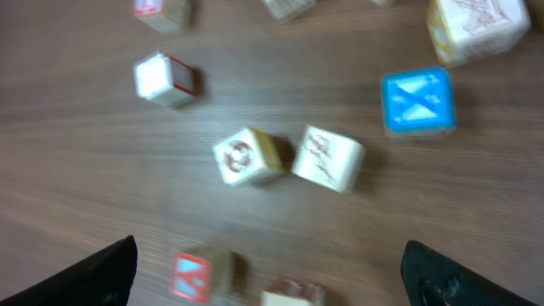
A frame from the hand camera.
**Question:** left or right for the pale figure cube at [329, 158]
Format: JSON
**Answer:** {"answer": "right"}

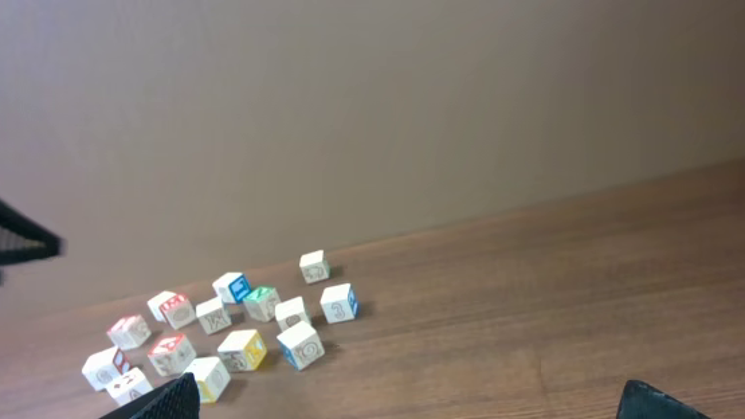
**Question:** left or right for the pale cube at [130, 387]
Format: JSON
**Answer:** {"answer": "left"}

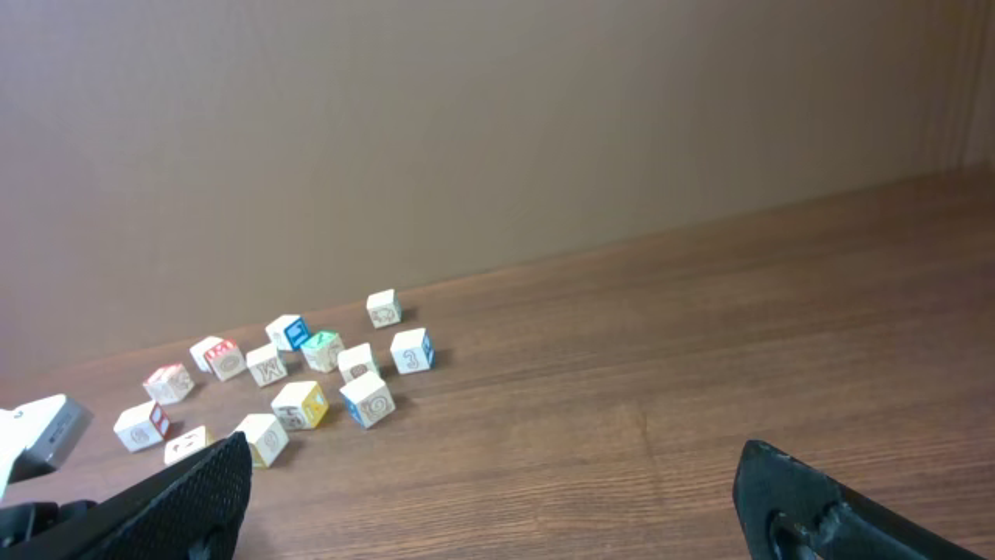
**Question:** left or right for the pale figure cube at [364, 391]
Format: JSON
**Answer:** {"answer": "left"}

